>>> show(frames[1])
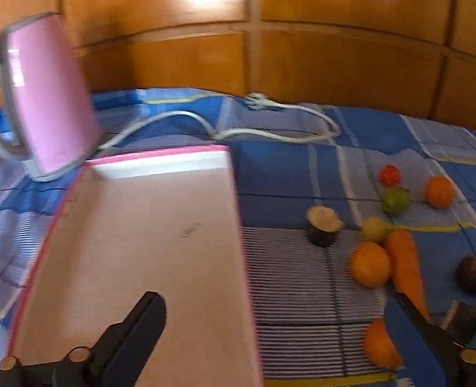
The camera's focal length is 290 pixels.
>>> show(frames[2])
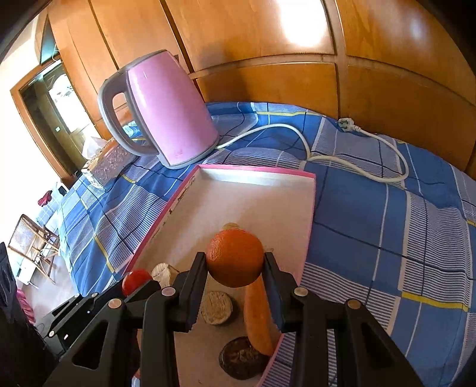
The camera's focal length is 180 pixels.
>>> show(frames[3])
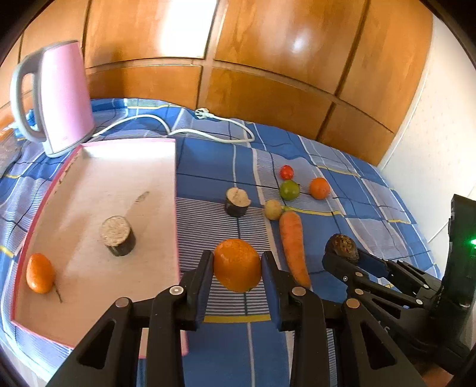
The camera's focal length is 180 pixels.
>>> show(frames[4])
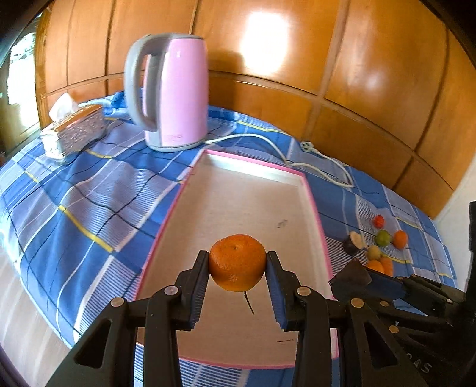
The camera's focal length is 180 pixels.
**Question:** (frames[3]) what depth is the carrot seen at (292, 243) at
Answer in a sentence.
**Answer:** I'd say 204 millimetres.

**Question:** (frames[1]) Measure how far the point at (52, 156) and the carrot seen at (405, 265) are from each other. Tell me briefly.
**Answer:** approx 454 millimetres

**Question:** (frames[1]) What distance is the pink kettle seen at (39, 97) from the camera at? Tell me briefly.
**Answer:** Roughly 307 millimetres.

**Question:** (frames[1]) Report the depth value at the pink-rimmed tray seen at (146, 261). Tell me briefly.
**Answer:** Roughly 245 millimetres.

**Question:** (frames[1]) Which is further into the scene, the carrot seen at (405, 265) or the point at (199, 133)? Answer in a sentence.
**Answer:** My answer is the point at (199, 133).

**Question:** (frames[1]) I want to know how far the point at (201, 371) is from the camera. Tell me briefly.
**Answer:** Close to 166 millimetres.

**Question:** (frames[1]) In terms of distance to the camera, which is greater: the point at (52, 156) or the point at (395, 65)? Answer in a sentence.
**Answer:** That would be the point at (395, 65).

